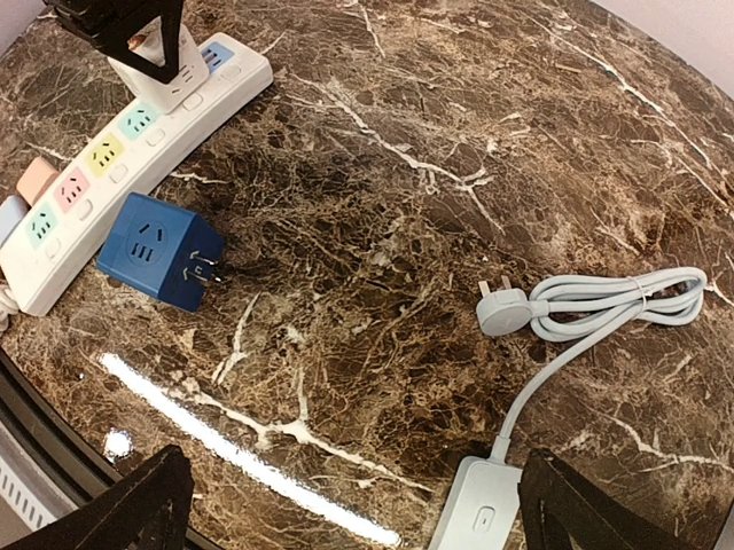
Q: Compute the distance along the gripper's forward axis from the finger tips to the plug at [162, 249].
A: 14.4cm more.
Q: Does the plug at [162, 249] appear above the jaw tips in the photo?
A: Yes.
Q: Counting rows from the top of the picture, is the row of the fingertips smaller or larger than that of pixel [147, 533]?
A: The row number is smaller for the fingertips.
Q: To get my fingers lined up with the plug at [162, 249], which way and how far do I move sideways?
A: For the plug at [162, 249]: 12.0cm left.
